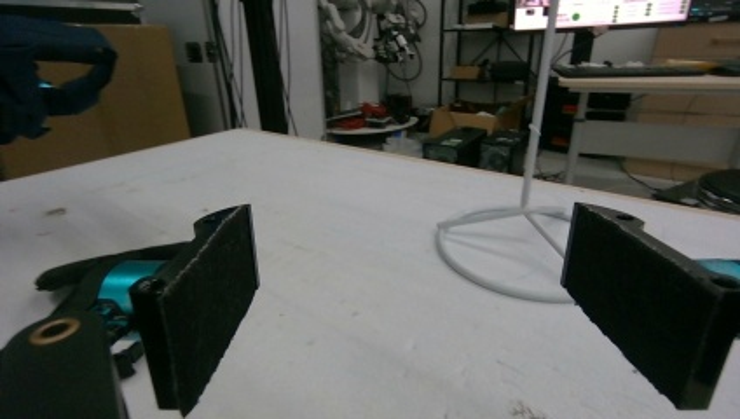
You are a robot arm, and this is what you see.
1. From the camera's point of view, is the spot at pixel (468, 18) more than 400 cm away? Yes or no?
no
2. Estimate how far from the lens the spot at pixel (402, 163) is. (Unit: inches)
19.6
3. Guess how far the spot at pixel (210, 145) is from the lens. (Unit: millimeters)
621
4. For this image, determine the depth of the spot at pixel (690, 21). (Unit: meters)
1.326
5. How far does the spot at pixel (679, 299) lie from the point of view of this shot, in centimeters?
6.6
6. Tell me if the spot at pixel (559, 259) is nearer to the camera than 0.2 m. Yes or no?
no
